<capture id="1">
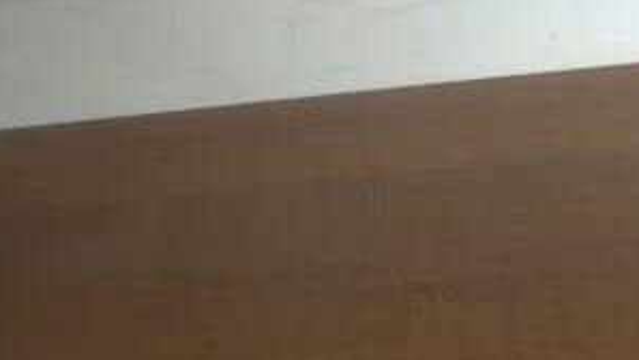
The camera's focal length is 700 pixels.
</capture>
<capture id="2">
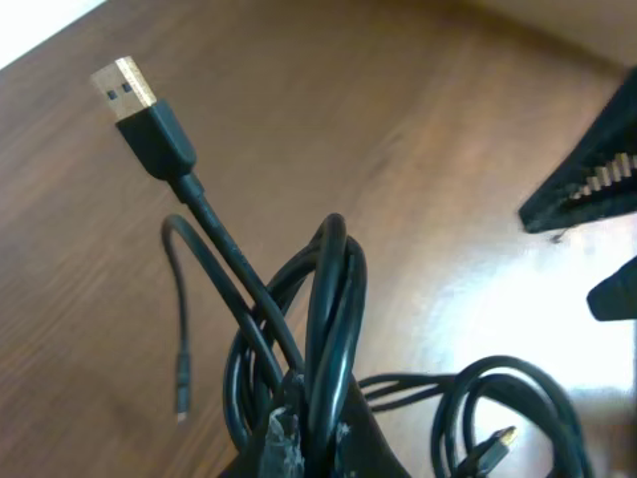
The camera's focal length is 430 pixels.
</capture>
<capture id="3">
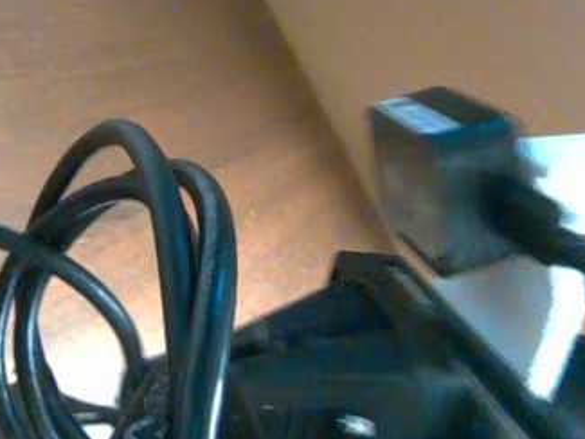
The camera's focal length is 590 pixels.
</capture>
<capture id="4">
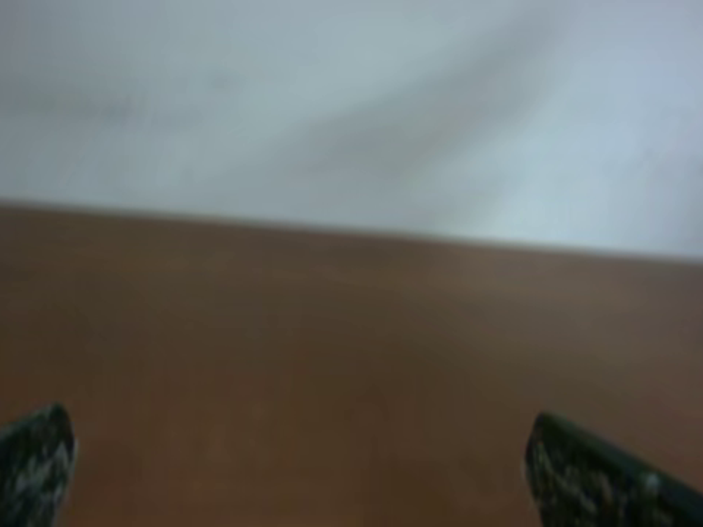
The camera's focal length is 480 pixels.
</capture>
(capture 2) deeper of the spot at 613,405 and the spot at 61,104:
The spot at 61,104.
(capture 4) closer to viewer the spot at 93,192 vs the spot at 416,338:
The spot at 416,338.
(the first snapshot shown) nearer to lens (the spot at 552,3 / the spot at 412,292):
The spot at 412,292.
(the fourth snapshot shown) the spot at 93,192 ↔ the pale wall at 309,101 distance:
296 millimeters.
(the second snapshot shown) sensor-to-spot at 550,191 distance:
185 millimeters.
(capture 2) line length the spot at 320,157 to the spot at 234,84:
146 millimeters.
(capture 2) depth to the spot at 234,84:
519 millimeters.
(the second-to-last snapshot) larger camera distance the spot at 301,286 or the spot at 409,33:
The spot at 409,33.
